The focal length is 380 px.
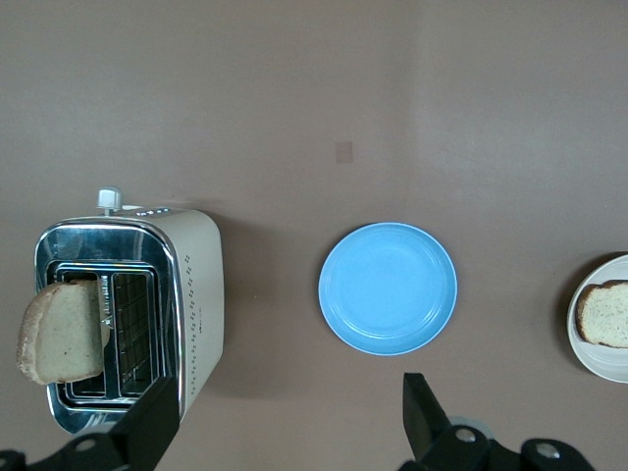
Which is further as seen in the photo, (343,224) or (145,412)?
(343,224)

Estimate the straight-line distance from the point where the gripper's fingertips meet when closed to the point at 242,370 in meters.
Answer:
0.47

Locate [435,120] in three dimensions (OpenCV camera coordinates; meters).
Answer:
(0.166, -0.168, 0.532)

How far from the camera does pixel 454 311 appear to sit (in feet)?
1.88

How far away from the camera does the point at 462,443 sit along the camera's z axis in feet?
0.33

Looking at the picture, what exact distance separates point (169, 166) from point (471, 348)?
0.53 m

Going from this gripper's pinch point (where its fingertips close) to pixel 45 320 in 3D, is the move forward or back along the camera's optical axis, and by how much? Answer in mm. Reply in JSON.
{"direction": "forward", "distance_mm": 186}

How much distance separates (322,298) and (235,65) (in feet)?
1.15

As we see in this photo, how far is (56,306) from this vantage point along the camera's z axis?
1.187ft

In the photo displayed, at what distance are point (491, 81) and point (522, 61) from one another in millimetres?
49

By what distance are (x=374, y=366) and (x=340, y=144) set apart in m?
0.34

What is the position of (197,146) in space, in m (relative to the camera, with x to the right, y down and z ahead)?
(-0.171, -0.134, 0.545)

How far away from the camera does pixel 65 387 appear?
410 millimetres

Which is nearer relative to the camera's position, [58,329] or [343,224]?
[58,329]

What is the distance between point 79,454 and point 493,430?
25.86 inches

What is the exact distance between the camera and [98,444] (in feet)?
0.34

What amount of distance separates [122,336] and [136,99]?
1.092 feet

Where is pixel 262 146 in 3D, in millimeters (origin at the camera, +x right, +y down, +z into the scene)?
(-78, -133, 543)

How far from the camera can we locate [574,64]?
1.695 ft

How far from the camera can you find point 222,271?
54.3cm

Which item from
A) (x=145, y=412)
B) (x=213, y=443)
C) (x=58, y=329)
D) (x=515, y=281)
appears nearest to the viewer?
(x=145, y=412)

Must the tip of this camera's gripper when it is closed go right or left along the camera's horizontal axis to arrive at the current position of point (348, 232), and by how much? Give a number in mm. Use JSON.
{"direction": "right", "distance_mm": 57}

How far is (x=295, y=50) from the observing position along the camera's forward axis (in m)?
0.52

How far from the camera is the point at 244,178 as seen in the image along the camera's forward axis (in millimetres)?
550

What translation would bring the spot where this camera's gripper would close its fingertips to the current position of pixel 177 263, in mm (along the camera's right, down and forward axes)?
(-134, -38, 227)

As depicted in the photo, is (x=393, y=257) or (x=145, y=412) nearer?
(x=145, y=412)

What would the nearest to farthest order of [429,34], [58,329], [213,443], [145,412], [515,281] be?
1. [145,412]
2. [58,329]
3. [429,34]
4. [515,281]
5. [213,443]
